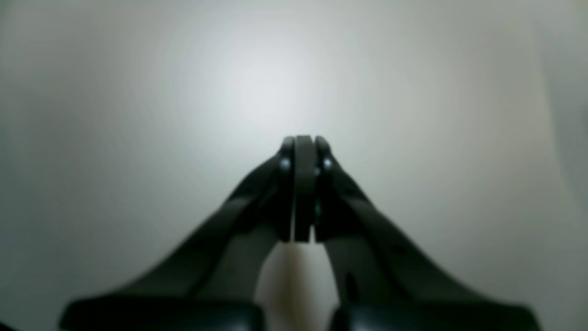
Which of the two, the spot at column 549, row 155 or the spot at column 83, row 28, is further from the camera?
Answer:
the spot at column 549, row 155
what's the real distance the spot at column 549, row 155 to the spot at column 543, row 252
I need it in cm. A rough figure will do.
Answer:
9 centimeters
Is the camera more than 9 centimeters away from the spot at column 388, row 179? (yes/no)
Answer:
yes
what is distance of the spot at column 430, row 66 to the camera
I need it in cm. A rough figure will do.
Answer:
23 centimeters
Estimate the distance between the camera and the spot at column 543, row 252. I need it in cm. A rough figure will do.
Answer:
21 centimeters
